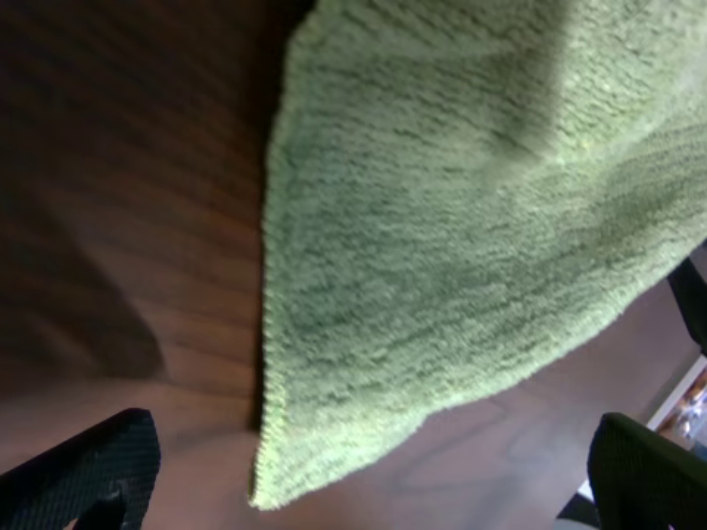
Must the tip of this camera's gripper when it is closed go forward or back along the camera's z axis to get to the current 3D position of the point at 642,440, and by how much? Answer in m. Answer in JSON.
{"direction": "back", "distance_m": 0.018}

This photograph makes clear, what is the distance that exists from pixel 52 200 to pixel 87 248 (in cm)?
1.1

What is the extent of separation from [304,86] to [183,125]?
2.2cm

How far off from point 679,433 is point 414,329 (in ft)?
3.82

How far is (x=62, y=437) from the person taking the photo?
0.347 feet

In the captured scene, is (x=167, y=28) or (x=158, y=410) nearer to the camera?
(x=167, y=28)

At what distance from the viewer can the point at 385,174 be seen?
103mm

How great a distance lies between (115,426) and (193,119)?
0.06 metres

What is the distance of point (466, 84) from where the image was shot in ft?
0.34

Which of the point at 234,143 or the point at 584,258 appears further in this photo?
the point at 584,258

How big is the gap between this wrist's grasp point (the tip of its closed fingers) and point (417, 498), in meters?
0.22

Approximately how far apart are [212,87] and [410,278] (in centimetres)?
6.0

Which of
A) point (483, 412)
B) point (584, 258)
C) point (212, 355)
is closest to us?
point (212, 355)

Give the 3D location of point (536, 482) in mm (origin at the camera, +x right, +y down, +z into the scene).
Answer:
(201, 238, 514)

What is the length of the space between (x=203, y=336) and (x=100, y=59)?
0.210 feet

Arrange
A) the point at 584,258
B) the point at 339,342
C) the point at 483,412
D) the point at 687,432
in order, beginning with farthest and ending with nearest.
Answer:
the point at 687,432 > the point at 483,412 > the point at 584,258 > the point at 339,342

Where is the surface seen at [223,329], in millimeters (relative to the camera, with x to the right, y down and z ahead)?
(-32, 16, 118)

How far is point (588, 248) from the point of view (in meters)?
0.16

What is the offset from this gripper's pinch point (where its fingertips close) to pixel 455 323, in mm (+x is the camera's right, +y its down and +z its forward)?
(24, -19, 27)

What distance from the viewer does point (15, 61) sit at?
0.07 metres

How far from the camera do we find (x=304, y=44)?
83 millimetres

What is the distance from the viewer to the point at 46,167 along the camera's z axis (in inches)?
2.99

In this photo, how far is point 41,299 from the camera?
0.09m

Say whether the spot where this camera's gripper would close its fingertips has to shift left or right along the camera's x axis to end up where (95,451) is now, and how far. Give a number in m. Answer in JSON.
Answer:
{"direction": "left", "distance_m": 0.043}

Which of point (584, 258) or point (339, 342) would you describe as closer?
point (339, 342)

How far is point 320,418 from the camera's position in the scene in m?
0.10

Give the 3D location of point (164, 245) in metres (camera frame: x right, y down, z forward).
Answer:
(-0.037, -0.004, 0.096)
